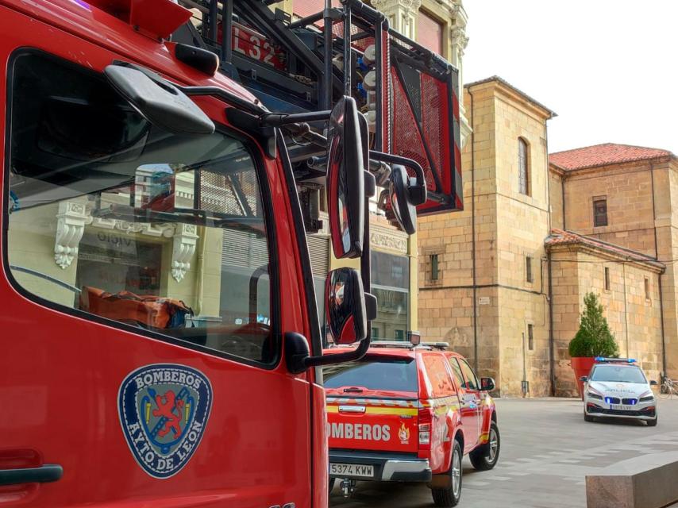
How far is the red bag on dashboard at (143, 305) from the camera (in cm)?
243.0
